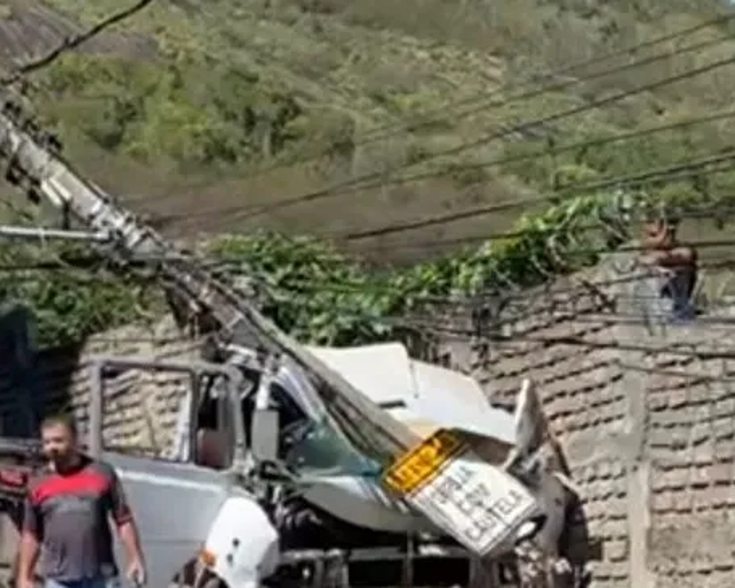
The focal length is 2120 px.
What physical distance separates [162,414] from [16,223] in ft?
14.6

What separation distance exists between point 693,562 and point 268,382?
140 inches

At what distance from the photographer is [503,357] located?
1817cm

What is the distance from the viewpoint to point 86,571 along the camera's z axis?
11413mm

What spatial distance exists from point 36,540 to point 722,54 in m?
40.1

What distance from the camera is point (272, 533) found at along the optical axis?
48.8 ft

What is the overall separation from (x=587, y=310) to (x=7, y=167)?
25.3 feet

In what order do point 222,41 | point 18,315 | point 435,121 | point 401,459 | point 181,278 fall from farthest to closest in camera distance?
1. point 222,41
2. point 435,121
3. point 18,315
4. point 181,278
5. point 401,459

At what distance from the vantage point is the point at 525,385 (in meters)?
17.4

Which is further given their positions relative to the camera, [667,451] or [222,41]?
[222,41]

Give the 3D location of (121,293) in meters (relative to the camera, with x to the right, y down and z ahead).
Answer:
(-3.27, -0.01, 28.11)

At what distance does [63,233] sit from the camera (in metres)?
20.0

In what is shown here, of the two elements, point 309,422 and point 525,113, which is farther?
point 525,113

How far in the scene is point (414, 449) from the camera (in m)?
15.7

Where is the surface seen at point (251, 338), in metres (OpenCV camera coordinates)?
(-0.96, 0.37, 17.48)

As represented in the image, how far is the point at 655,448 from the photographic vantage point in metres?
16.1

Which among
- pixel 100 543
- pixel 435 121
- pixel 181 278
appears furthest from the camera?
pixel 435 121

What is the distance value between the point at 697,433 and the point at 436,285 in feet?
13.6

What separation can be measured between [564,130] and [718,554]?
23946mm

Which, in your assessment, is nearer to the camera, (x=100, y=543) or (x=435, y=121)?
(x=100, y=543)

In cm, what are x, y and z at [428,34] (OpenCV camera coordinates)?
(176, -744, 6090)

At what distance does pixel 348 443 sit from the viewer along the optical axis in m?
16.1

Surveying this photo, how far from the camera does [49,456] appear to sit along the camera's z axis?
12.0 meters
